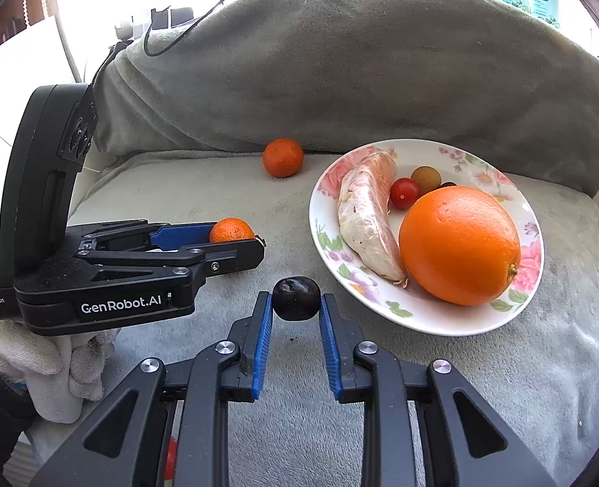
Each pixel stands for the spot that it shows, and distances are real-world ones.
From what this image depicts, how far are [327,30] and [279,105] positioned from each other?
94 mm

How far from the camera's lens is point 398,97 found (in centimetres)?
19.3

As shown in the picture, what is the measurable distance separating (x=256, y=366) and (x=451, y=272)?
0.094 m

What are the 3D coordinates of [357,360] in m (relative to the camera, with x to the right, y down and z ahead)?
(0.020, 0.039, 0.076)

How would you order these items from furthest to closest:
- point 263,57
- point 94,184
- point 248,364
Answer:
point 94,184 > point 263,57 > point 248,364

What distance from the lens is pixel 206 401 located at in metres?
0.053

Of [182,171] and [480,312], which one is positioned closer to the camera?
[480,312]

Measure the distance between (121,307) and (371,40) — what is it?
24.5 centimetres

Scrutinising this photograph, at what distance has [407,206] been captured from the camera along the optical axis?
0.178 meters

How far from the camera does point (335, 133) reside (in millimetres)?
240

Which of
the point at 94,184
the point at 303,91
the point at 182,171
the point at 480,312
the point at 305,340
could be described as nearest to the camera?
the point at 480,312

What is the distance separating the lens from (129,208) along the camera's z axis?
0.265 meters

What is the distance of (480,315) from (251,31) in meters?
0.275

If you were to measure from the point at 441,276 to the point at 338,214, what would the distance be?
80 mm

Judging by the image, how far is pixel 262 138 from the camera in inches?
10.44

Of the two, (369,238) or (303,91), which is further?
(303,91)

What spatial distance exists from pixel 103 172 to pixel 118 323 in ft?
1.423

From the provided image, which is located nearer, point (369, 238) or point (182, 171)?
point (369, 238)

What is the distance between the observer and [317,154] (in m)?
0.264

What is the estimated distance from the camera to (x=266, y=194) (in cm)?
23.2

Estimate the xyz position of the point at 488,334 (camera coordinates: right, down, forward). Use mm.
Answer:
(119, 58, 115)

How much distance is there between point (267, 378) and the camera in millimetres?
126

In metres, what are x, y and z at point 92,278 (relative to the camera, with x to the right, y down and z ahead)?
(-0.079, 0.014, 0.070)
